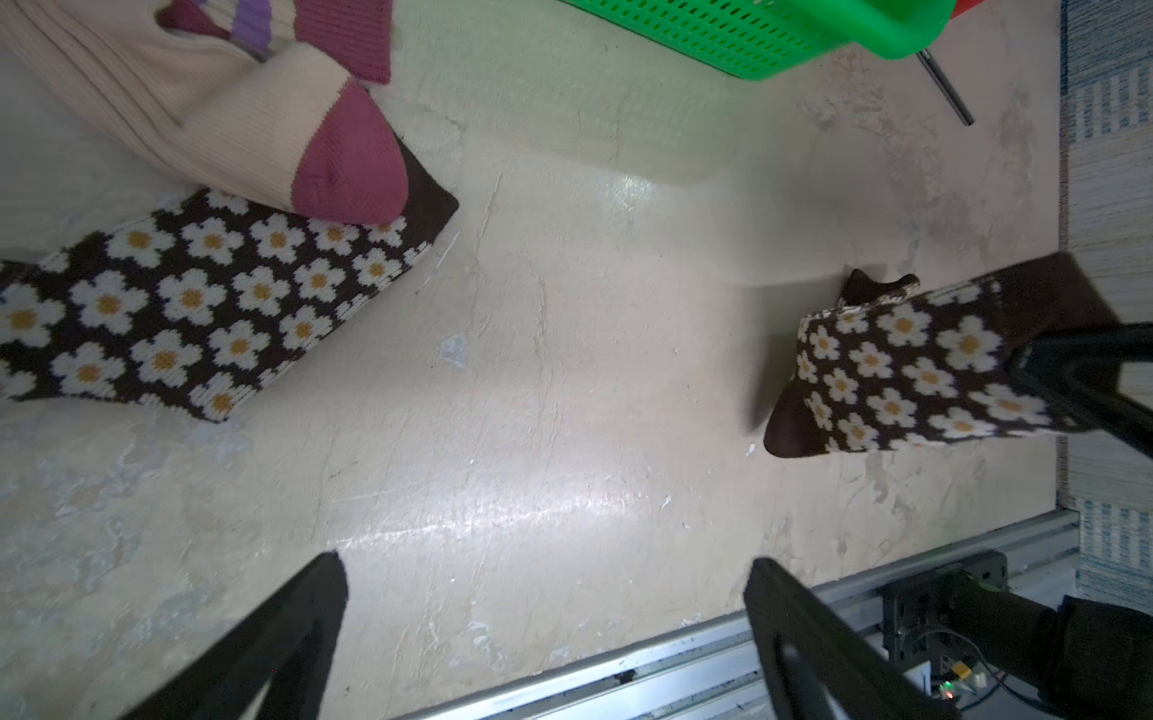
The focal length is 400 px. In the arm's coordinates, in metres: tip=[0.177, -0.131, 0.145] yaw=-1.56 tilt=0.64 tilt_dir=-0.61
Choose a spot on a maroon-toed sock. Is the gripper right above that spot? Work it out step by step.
Maroon-toed sock: at (275, 137)
Going straight down, the gripper lands at: (461, 462)
Offset right in the image ≈ -0.079 m
Offset up in the image ≈ 0.134 m
Image right, in the arm's axes = (cos(yaw), sin(yaw)) = (cos(-1.56), sin(-1.56)) = (0.011, -1.000)
Image up, in the arm's axes = (-sin(yaw), cos(yaw)) = (1.000, 0.011)
Move = offset right × image right + offset up × image up = -0.079 × (0.011, -1.000) + 0.134 × (1.000, 0.011) = (0.133, 0.080) m
Target = tip + move = (0.177, -0.131) + (0.133, 0.080) = (0.310, -0.051) m
Length of the move = √(0.133² + 0.080²) = 0.155 m
Lined up (within 0.02 m)? 0.155 ≥ 0.02, so no
